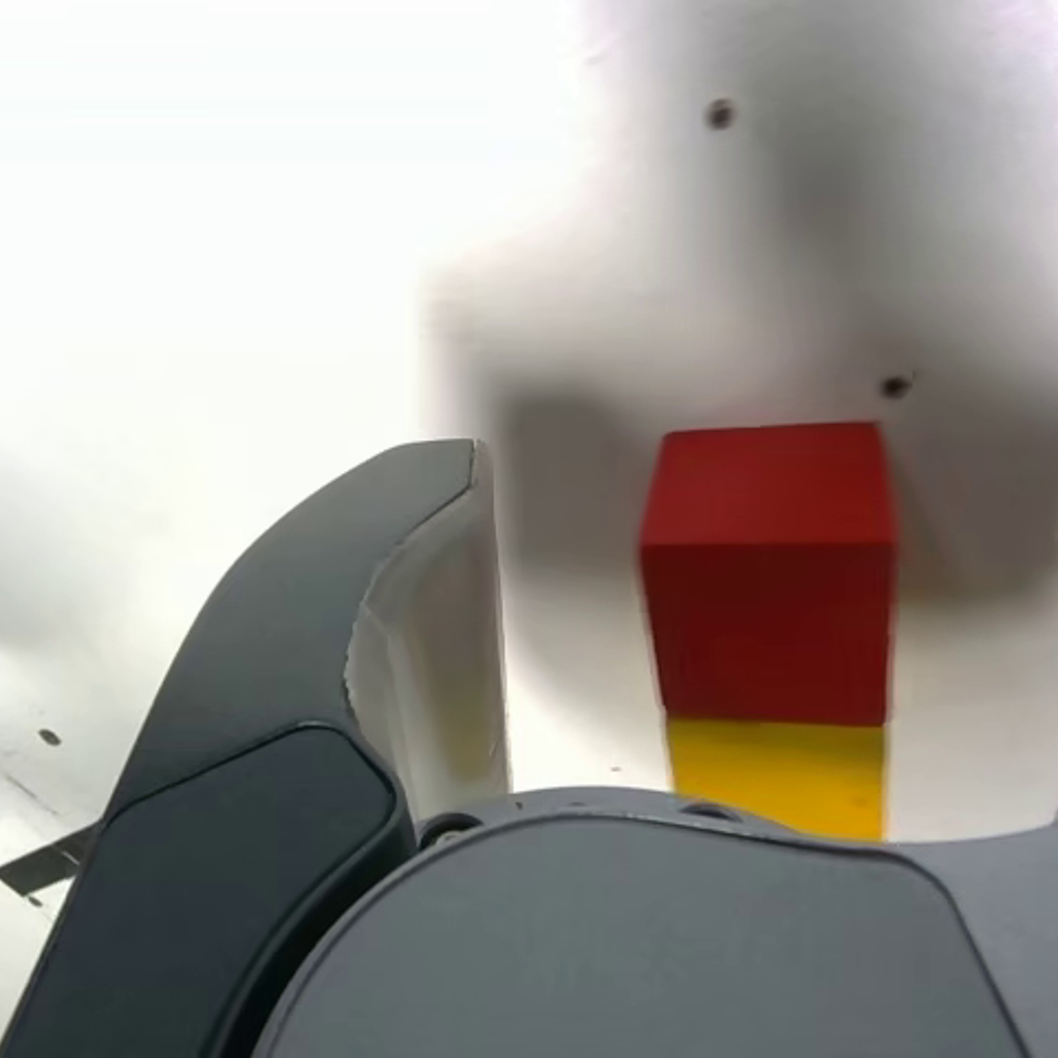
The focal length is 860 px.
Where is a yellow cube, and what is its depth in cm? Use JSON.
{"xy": [776, 776], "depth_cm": 16.4}
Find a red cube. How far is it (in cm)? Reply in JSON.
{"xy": [770, 569], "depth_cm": 14.1}
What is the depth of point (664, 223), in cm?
15.4
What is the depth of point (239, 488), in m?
0.22
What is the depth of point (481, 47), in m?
0.15
